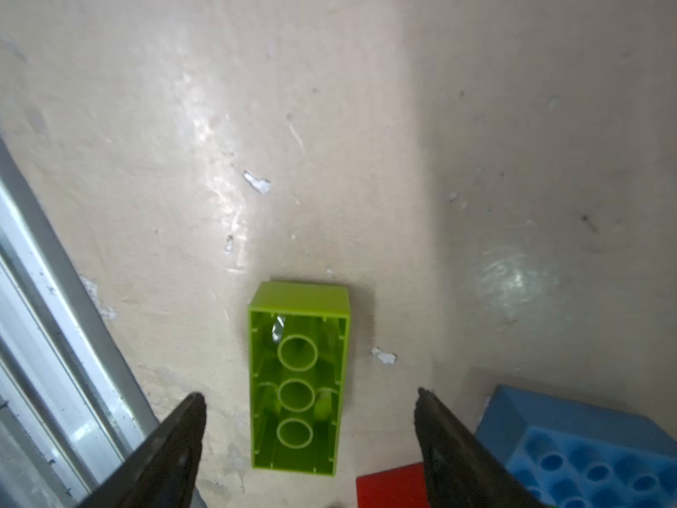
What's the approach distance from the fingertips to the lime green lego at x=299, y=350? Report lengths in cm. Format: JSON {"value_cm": 1.1}
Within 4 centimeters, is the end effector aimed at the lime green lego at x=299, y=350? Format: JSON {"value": true}
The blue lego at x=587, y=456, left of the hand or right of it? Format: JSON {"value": "right"}
